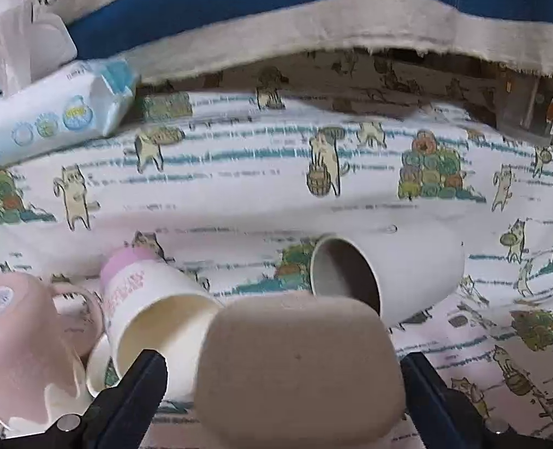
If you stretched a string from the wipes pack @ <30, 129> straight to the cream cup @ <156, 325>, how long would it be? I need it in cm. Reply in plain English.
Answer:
19 centimeters
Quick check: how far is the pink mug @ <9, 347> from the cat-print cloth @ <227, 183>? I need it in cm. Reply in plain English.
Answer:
Roughly 18 centimeters.
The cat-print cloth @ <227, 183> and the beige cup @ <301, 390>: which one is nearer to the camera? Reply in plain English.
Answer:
The beige cup is closer to the camera.
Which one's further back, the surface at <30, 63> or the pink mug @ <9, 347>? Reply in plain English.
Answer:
The surface at <30, 63> is the more distant one.
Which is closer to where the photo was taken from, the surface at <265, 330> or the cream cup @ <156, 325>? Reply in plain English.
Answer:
It's the surface at <265, 330>.
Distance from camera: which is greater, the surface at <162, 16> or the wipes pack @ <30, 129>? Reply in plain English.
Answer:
The surface at <162, 16> is further.
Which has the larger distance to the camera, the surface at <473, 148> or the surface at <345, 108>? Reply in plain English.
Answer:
Probably the surface at <345, 108>.
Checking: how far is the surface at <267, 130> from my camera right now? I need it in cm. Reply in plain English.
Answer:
Looks like 25 centimeters.
